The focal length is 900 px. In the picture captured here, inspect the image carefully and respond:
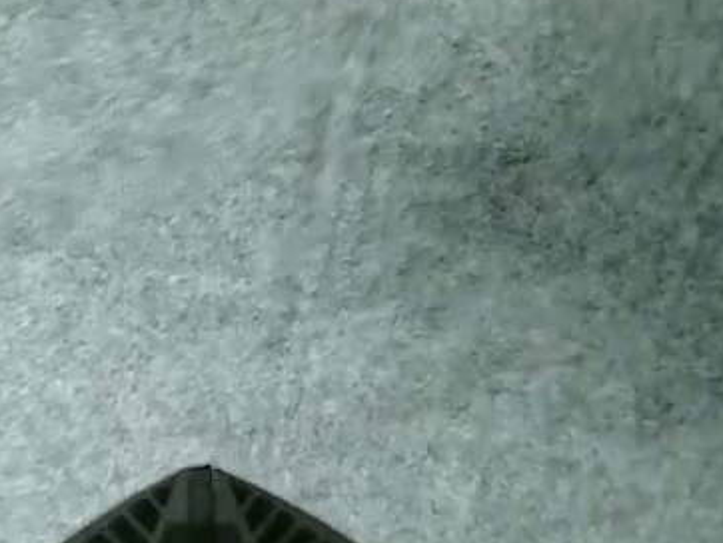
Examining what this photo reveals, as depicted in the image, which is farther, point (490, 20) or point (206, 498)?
point (490, 20)

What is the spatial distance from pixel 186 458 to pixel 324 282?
0.175 feet

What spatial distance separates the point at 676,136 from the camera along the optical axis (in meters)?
0.205

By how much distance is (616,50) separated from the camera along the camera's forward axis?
204 millimetres

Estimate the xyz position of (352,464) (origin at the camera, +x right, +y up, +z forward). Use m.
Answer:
(-0.002, -0.045, 0.210)

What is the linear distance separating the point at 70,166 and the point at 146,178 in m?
0.018

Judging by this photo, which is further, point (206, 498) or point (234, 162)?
point (234, 162)

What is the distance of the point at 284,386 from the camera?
20.8 cm

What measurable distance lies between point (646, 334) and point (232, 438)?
9.6cm

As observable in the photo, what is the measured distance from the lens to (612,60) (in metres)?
0.204

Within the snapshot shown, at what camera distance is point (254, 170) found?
0.670ft

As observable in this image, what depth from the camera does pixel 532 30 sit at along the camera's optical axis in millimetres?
203

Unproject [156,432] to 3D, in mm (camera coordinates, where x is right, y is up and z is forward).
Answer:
(-49, -38, 209)

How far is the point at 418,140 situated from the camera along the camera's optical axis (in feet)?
0.670

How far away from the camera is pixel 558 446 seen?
0.210 m

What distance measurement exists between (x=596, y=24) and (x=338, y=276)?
7.6cm

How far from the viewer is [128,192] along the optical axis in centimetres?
20.4

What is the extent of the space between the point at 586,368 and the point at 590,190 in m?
0.040

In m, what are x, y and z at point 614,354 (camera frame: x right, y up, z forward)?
(0.056, -0.019, 0.209)

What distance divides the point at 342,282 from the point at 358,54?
0.164ft

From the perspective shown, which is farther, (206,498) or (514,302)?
(514,302)
